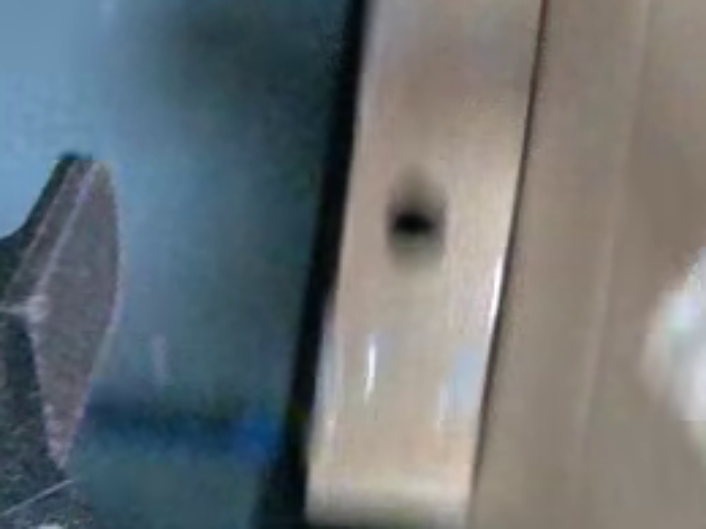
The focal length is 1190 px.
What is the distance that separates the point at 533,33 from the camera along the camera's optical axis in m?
0.33

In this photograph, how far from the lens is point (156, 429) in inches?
15.47

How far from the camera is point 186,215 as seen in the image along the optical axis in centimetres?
37.8

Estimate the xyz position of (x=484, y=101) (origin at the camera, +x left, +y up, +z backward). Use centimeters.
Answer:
(-3.8, 4.7, -34.0)

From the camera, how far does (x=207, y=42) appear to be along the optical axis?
14.39 inches

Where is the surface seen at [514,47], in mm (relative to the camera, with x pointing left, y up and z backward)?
(-46, 63, -335)

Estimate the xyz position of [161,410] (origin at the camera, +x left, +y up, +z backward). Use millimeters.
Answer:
(62, -47, -394)

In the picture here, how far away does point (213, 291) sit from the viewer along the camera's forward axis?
38.5 centimetres

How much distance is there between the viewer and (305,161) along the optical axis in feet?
1.23

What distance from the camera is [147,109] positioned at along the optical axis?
1.214ft

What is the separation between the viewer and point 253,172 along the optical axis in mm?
376

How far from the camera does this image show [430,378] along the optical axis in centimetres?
36.2
